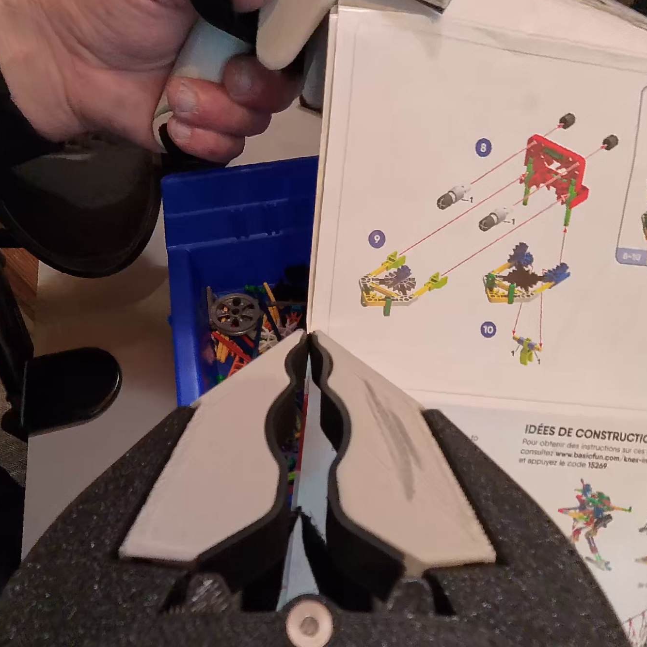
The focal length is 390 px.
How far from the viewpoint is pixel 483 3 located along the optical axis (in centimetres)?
17.3

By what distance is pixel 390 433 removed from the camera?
0.086 m

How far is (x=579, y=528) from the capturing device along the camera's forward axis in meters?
0.152

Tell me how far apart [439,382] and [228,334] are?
7.50 inches

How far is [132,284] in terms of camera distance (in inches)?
13.42

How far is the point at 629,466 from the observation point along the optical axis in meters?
0.153

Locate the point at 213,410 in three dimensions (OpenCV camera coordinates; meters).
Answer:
(-0.027, 0.022, 0.092)

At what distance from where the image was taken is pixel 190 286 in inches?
10.89

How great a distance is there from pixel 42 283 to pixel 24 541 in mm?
213

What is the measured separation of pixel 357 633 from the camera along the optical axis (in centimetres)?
4.6

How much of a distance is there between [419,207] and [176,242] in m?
0.198

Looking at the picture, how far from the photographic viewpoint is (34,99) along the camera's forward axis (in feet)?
0.693

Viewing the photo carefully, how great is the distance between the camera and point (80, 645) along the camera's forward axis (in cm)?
4.6

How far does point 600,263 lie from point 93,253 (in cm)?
27.8

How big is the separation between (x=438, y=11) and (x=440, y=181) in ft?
0.206

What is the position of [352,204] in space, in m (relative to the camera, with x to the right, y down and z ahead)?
(0.010, -0.042, 0.151)

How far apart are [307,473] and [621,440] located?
125 mm

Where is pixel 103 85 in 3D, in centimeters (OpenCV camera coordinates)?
(-11.2, -11.7, 21.2)
